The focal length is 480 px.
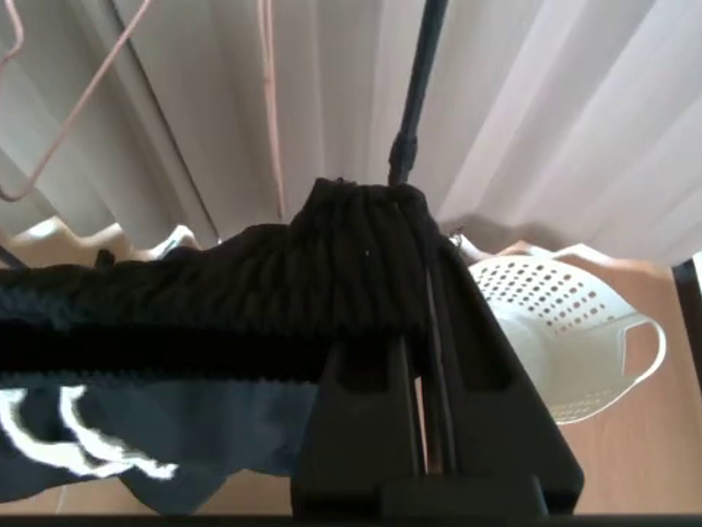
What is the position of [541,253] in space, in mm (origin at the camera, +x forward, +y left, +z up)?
(1464, -596, 30)

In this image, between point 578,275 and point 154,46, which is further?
point 578,275

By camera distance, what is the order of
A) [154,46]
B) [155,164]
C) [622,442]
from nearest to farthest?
[154,46]
[155,164]
[622,442]

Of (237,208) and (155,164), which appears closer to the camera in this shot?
(155,164)

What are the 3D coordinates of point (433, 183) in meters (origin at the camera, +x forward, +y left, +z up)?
(1.167, -0.204, 0.195)

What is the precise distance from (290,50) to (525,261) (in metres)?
0.711

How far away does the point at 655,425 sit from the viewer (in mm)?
1287

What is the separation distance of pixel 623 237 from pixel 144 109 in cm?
127.3

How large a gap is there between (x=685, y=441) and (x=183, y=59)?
153.9 centimetres

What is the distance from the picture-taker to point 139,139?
3.468ft

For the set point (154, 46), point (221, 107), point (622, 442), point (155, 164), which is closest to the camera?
point (154, 46)

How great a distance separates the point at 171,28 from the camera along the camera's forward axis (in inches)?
30.13

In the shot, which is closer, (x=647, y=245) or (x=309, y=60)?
(x=309, y=60)

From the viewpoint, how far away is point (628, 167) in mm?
1041

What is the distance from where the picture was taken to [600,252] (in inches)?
57.35

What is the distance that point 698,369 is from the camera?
1351 mm

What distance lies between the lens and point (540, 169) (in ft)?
3.485

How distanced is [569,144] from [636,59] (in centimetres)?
22.7

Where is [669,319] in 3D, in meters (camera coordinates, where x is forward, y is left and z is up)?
(1.425, -0.982, -0.174)

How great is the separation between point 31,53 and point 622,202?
1.289 m

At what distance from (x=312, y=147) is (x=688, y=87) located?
73.2cm

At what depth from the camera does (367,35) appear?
766 mm

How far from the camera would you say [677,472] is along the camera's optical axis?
1.236 meters
